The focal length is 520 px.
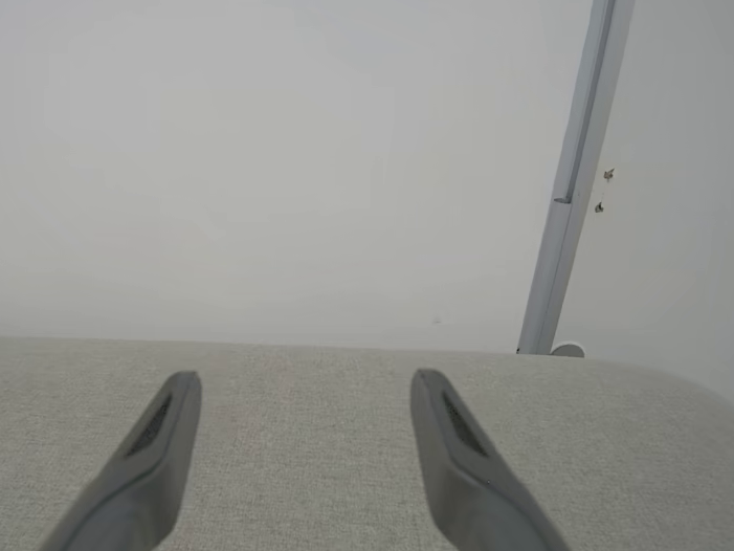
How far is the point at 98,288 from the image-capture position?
56.6 cm

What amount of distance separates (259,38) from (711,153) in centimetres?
52.1

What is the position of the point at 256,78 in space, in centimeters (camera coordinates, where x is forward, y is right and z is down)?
(50.4, -10.9, -19.4)

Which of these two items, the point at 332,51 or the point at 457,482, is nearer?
the point at 457,482

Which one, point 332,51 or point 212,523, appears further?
point 332,51

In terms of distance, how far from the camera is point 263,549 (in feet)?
0.814

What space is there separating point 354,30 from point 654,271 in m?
0.473

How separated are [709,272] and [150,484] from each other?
2.540ft

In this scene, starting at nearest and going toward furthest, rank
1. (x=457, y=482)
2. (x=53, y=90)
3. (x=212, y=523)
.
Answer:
1. (x=457, y=482)
2. (x=212, y=523)
3. (x=53, y=90)

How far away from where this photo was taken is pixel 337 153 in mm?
543

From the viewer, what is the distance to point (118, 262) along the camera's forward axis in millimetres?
556

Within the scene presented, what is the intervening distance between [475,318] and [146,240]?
393mm

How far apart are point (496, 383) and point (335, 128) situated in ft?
0.959

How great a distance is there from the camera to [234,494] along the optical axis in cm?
27.7

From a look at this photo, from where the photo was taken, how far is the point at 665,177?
647 mm

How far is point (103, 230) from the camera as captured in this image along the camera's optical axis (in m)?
0.541

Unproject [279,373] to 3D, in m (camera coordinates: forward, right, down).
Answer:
(0.396, -0.069, 0.076)

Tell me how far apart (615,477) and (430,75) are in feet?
1.251

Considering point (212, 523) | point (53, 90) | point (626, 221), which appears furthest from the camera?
point (626, 221)

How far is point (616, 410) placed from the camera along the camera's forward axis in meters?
0.412

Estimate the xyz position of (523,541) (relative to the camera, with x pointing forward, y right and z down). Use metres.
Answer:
(0.068, 0.020, 0.034)

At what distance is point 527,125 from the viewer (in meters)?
0.557

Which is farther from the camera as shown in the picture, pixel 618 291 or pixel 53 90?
pixel 618 291
